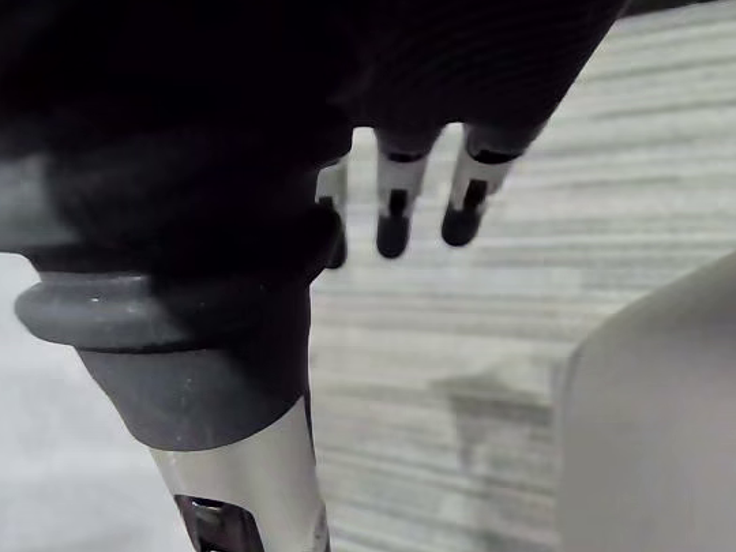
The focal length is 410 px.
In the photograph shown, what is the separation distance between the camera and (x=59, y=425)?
0.356 meters

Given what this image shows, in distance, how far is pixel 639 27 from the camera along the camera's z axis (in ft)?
1.920

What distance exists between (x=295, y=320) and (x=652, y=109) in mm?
652

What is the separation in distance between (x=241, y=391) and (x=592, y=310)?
0.542 metres

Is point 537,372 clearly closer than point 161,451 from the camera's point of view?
No

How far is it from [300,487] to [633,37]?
2.371 feet

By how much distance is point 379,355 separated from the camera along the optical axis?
60.0 centimetres

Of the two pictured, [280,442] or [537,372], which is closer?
[280,442]

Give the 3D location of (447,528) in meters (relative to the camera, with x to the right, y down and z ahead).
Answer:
(0.103, 0.328, 0.512)

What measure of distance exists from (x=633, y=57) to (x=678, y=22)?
6.6 cm

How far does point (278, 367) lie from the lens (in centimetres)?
6.7

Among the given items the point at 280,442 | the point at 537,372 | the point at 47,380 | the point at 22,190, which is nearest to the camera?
the point at 22,190

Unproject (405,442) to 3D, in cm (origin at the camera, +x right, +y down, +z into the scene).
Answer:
(5.1, 23.2, 55.7)

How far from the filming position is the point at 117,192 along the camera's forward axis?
0.045 meters

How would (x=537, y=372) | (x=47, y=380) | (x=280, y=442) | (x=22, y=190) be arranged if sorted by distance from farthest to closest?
(x=537, y=372) > (x=47, y=380) > (x=280, y=442) > (x=22, y=190)

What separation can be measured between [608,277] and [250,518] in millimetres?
550

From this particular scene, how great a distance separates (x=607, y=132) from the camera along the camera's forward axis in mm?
566

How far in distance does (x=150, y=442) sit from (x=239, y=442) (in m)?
0.014

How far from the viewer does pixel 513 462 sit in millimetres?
504

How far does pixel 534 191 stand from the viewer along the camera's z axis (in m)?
0.579

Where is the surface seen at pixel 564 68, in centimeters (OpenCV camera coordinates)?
(3.4, -3.6, 7.5)

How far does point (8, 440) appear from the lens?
319 millimetres

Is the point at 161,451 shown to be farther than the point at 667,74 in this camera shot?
No
